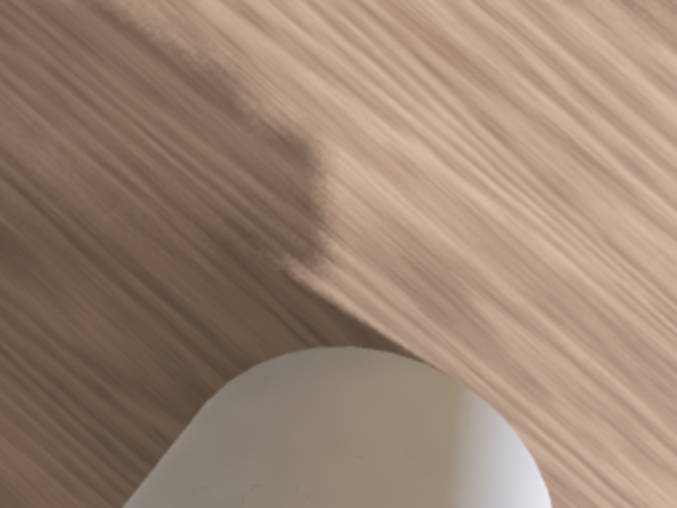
**Question:** What is the depth value of point (125, 205)?
**Answer:** I'd estimate 8.5 inches.

**Question:** Looking at this photo, what's the depth of point (22, 47)?
**Answer:** About 8.3 inches from the camera.

**Question:** Find the distance between point (395, 193) and the camera.
**Answer:** Looks like 8.1 inches.

**Question:** Point (417, 327) — depth?
**Answer:** Point (417, 327) sits about 8.3 inches away.

